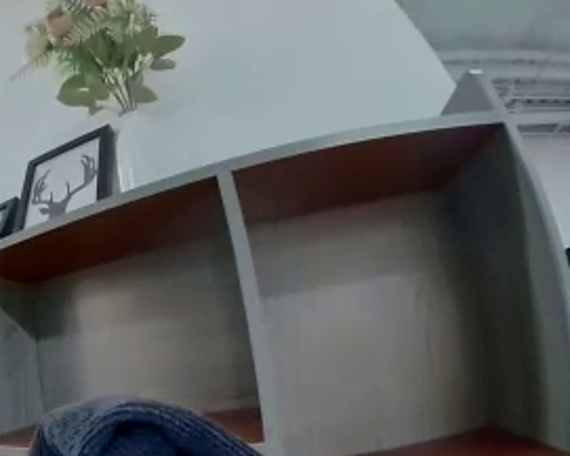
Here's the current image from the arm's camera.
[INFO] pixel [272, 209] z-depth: 0.35 meters
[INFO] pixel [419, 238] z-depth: 0.39 meters
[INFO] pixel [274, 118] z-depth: 0.44 meters
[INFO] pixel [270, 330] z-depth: 0.35 meters
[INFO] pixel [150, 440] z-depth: 0.07 meters
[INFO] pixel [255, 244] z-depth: 0.38 meters
